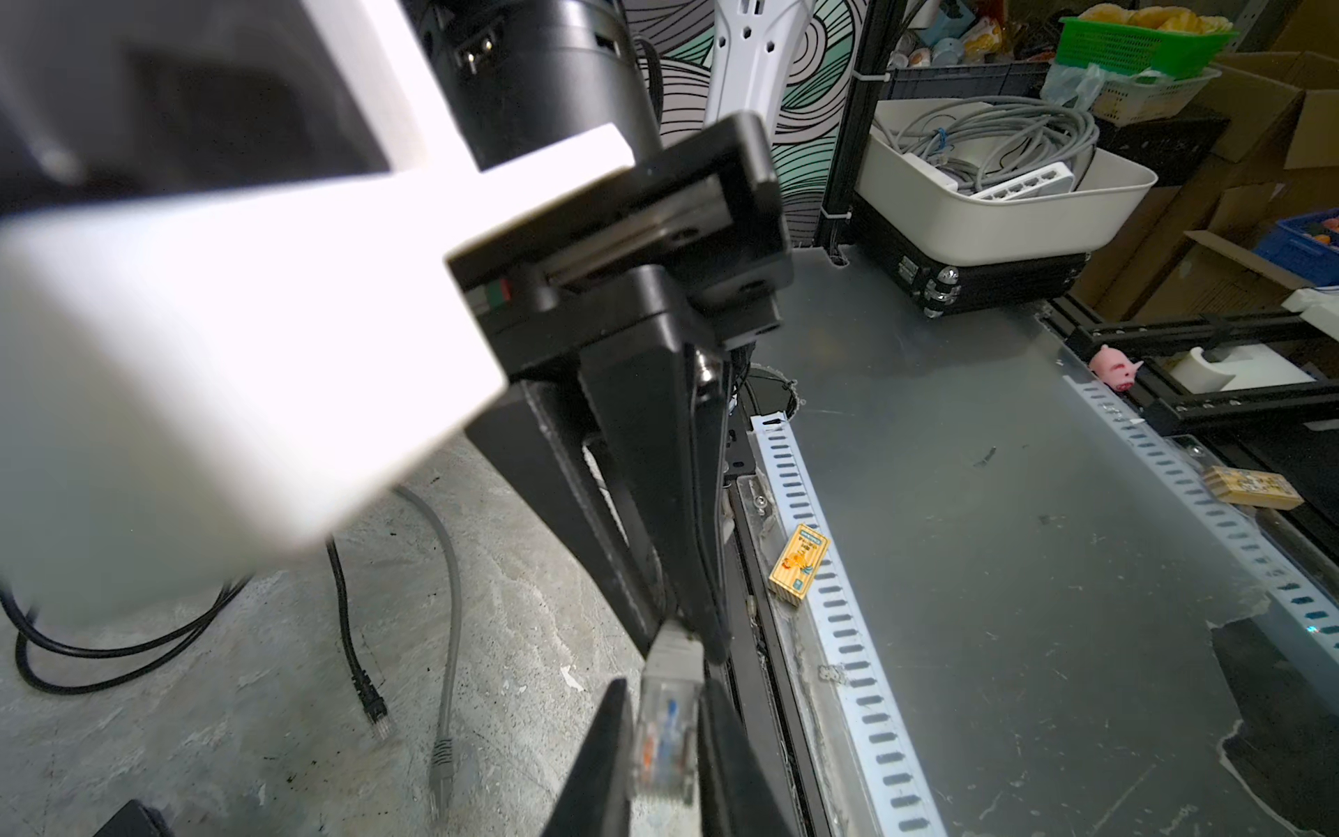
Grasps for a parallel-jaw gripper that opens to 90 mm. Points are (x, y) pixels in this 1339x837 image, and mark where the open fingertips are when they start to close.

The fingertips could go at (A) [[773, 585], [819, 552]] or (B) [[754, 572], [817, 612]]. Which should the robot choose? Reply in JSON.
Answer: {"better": "B", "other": "too_narrow"}

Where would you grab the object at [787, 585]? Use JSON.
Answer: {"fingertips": [[769, 551], [826, 587]]}

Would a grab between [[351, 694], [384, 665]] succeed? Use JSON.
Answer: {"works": true}

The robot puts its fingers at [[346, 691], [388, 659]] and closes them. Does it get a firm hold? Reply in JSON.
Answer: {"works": true}

